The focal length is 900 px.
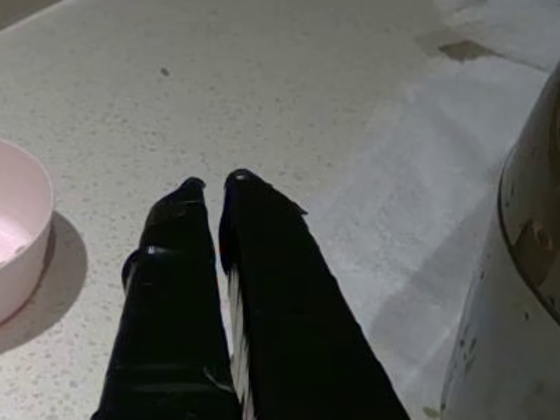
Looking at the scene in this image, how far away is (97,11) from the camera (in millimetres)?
639

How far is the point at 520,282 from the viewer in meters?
0.240

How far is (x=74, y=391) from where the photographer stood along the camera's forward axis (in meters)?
0.380

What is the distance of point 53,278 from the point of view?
433 millimetres

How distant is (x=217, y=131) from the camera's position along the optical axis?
53.6 centimetres

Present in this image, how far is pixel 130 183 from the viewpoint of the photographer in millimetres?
493

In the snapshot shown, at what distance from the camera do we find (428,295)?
1.433ft

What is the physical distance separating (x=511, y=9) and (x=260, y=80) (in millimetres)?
159

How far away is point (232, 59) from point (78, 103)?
0.363 ft

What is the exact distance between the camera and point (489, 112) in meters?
0.544

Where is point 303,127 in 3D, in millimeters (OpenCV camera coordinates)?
(10, -48, 543)

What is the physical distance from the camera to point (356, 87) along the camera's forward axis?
58.1cm

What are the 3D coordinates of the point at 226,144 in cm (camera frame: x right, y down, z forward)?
(-3.4, -3.8, 52.6)

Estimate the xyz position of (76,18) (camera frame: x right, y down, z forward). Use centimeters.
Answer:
(-14.8, -13.6, 63.1)
